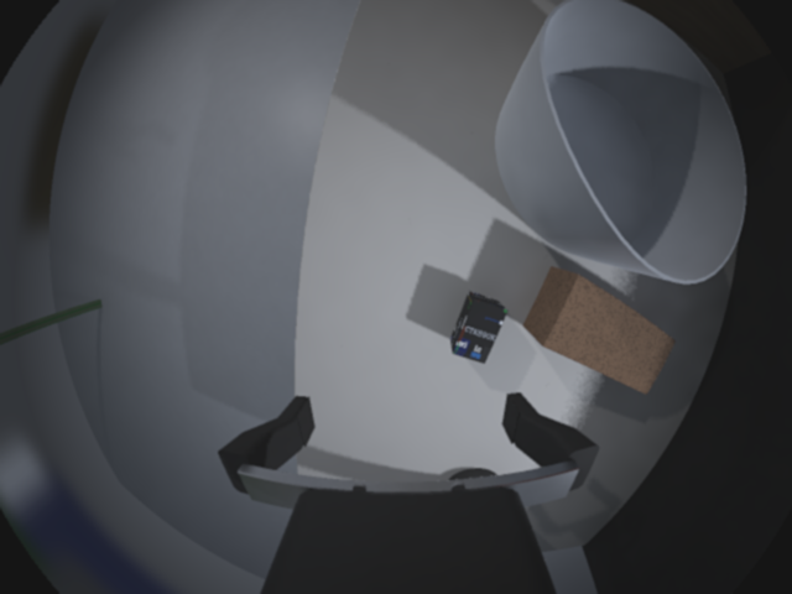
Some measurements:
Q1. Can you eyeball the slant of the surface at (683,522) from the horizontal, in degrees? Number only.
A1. 90

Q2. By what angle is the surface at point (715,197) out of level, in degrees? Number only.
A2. 90

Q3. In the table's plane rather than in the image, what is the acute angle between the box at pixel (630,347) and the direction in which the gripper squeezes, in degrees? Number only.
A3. 24

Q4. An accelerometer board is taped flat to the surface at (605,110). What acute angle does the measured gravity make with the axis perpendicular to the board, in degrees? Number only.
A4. 0

